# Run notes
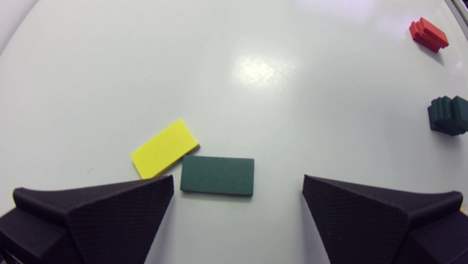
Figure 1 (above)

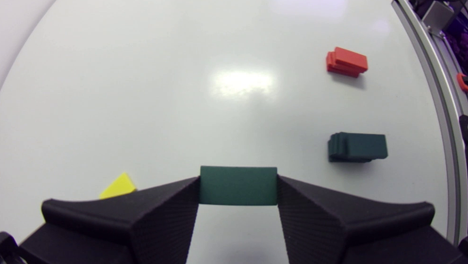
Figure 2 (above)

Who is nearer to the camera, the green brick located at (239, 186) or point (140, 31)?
The green brick located at (239, 186)
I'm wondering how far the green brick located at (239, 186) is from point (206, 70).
5.6 inches
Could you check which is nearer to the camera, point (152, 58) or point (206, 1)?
Point (152, 58)
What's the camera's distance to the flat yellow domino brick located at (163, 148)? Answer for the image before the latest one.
4.9 inches
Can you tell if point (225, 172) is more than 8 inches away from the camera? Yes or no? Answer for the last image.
No
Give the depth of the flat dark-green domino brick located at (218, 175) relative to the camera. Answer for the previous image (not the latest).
4.7 inches
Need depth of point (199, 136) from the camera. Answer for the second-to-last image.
5.2 inches
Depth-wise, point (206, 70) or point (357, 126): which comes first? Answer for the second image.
Point (357, 126)
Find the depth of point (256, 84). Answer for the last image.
8.8 inches
